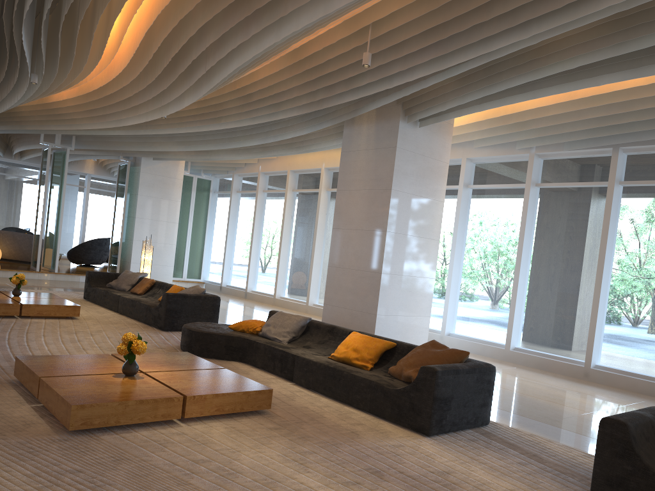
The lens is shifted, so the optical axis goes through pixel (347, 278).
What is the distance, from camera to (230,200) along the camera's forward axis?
16579 millimetres

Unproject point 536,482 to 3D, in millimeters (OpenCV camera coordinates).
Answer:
(1308, 1407, 3908)

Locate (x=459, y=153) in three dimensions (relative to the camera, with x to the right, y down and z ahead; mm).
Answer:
(2088, -2313, 10533)

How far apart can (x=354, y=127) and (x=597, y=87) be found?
355 centimetres

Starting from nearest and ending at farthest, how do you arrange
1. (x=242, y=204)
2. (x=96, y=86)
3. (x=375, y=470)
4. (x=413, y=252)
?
(x=375, y=470) → (x=413, y=252) → (x=96, y=86) → (x=242, y=204)

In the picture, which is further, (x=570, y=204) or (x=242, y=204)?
(x=242, y=204)

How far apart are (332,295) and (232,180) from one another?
8.61 metres

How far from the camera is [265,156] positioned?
13001 millimetres

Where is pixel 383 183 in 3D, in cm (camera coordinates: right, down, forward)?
(54, -142, 851)

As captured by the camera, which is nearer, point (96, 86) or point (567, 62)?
point (567, 62)

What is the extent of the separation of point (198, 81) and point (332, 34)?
8.75 feet

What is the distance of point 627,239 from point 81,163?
19288 mm

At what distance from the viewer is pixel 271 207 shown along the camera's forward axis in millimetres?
15387

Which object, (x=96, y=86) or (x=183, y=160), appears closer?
(x=96, y=86)

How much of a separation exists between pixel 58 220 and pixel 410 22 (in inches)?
472

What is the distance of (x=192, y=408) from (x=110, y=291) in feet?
21.9

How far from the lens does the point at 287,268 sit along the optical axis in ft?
48.1

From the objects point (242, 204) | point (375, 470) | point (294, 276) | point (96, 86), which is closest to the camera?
point (375, 470)

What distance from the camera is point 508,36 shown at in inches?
203

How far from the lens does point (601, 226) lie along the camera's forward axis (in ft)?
28.6

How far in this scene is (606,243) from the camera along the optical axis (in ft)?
27.6

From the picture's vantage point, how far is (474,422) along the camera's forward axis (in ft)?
16.5

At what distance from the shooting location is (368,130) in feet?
29.0
